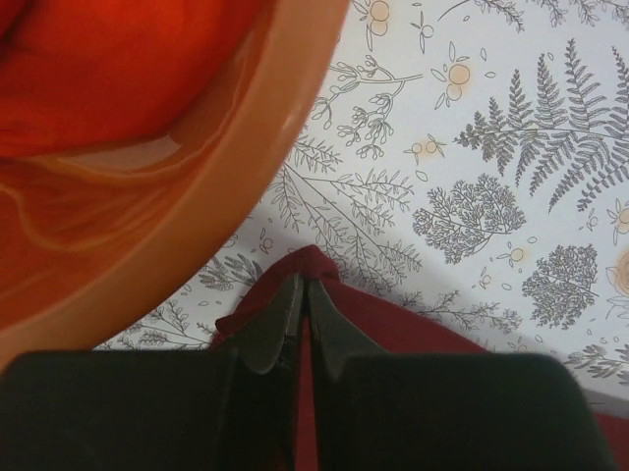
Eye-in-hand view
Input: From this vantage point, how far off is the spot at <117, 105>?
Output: 19.7 cm
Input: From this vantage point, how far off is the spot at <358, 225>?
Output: 23.4 cm
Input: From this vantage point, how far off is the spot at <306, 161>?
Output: 22.1 cm
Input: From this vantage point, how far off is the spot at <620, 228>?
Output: 25.9 cm
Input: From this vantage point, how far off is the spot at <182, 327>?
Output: 23.4 cm
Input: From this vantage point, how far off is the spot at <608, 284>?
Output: 26.8 cm
